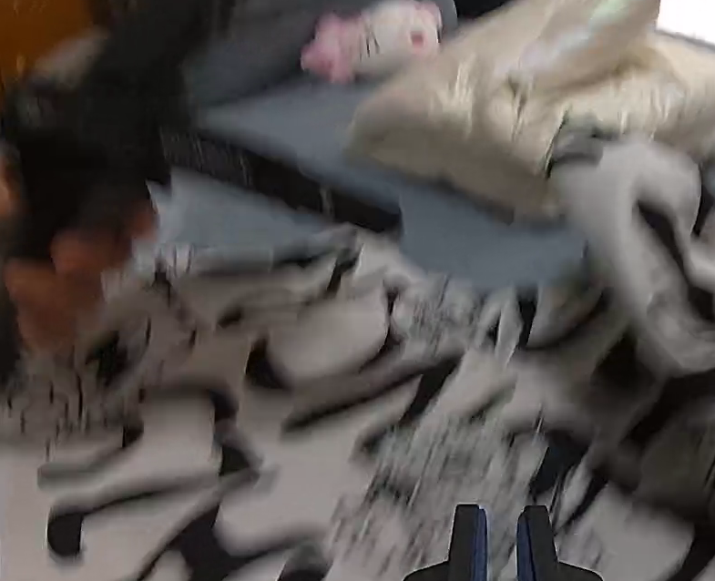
Prompt: How far apart, point to point, are the surface at [137, 558] and the surface at [79, 578]? Measure in cm.
Response: Approx. 3.0 cm.

Prompt: Need to know the nearer one: the surface at [98, 491] or the surface at [562, 580].
Response: The surface at [562, 580].

Prompt: Of the two, the surface at [179, 470] and the surface at [79, 578], which is closest to the camera?
Response: The surface at [79, 578].

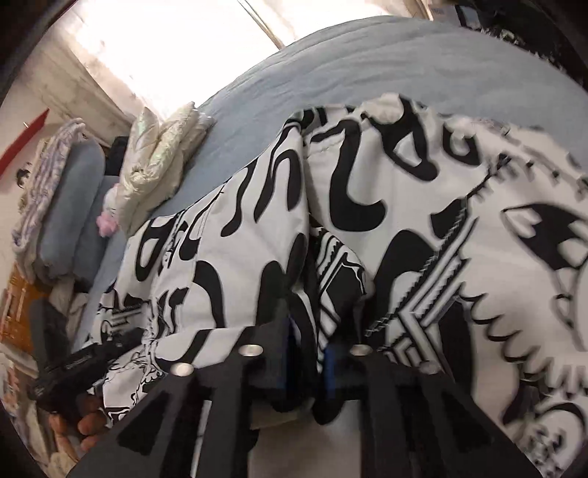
Prompt: How far apart, point to point, are the surface at [334, 308] and the surface at [351, 121]? Measure in cm.
Response: Approx. 16.3 cm.

Prompt: Need to know the nearer one: the surface at [204, 304] or the surface at [465, 184].
Response: The surface at [465, 184].

Prompt: Of the two, the surface at [282, 417] and the surface at [351, 121], which is closest to the camera?
Response: The surface at [282, 417].

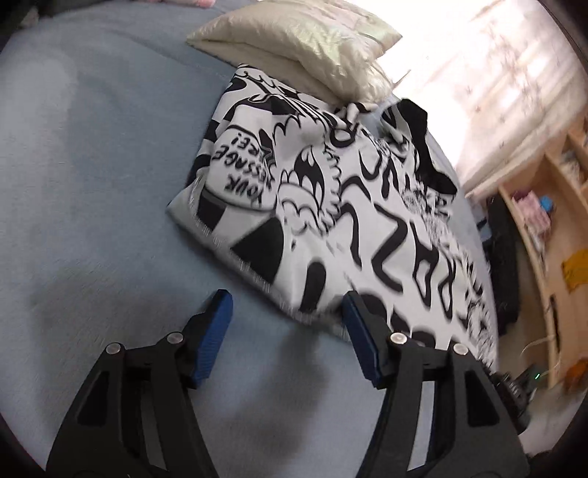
Prompt: How far apart, point to point, are the surface at [96, 249] and the surface at [139, 167]? Measure in cm.
Response: Approx. 6.2 cm.

Prompt: Need to know the nearer one: the surface at [131, 286] or the surface at [416, 133].
Response: The surface at [131, 286].

Prompt: Of the two, the surface at [139, 167] and the surface at [416, 94], which is closest to the camera?
Response: The surface at [139, 167].

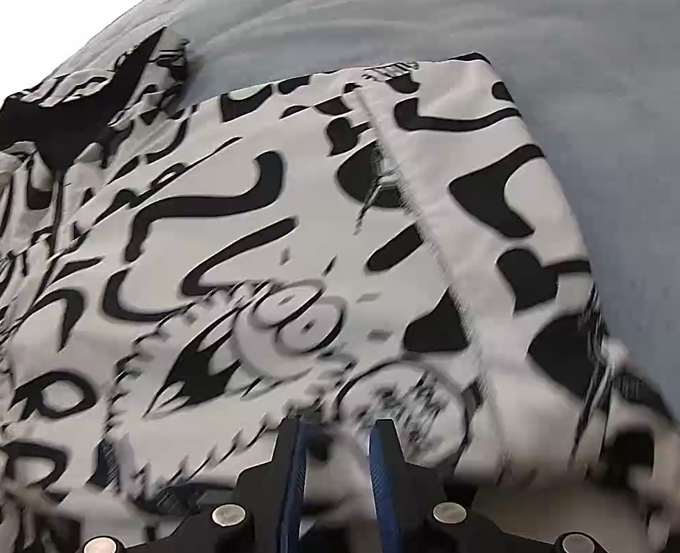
Prompt: How far apart, point to point, are the surface at [222, 520] and the surface at [537, 109]? Measure in cm.
Response: Approx. 25.5 cm.

Prompt: Need to know the nearer one: the surface at [582, 212] or the surface at [222, 520].
Response: The surface at [222, 520].

Prompt: Of the two, the surface at [504, 76] and the surface at [526, 457], which is closest to the camera?
Response: The surface at [526, 457].

